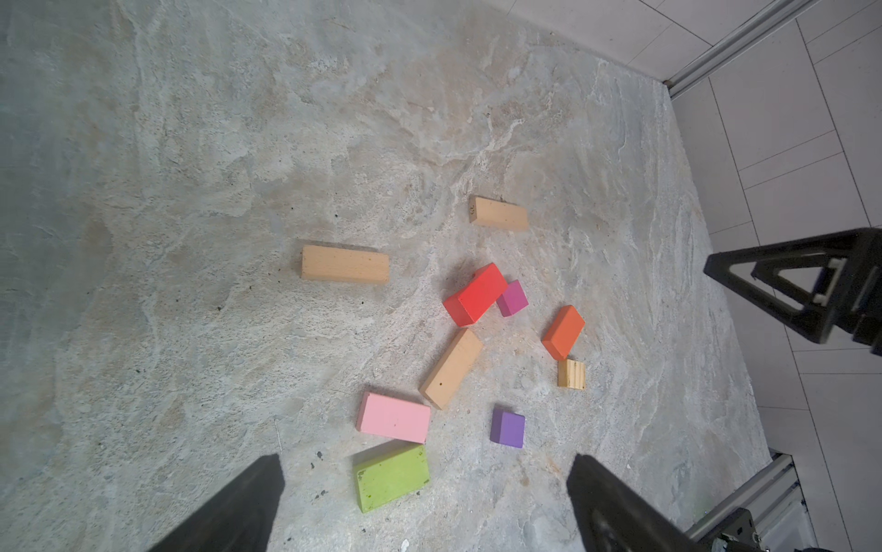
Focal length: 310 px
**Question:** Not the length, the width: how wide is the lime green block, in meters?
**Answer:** 0.034

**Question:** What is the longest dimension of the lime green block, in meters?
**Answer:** 0.058

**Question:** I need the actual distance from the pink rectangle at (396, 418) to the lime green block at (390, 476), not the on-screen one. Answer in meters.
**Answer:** 0.041

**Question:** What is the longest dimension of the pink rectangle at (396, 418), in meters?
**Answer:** 0.062

